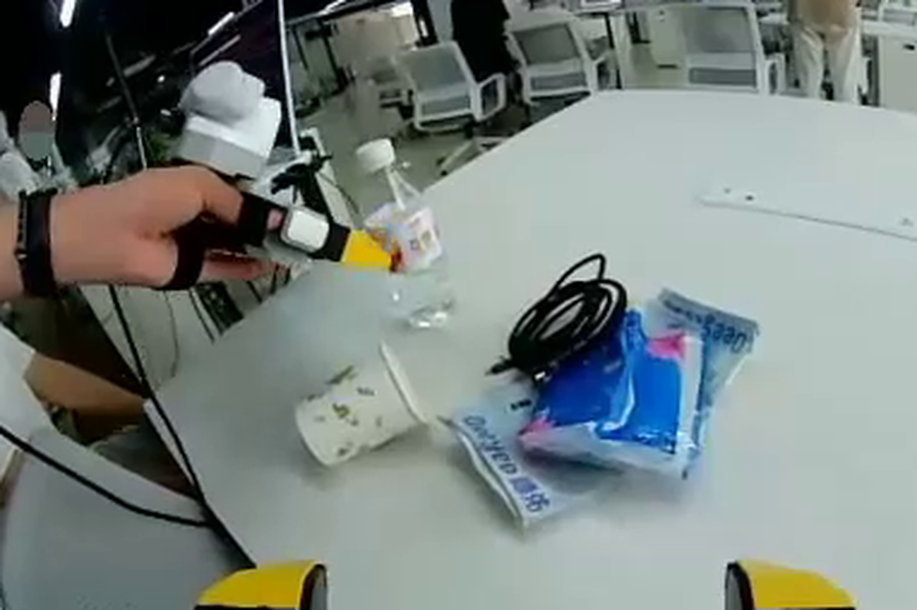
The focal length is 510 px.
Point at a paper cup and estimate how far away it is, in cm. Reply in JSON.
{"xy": [368, 404], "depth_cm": 32.7}
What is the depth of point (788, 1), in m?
1.923
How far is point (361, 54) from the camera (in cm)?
470.3
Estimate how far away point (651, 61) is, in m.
4.841
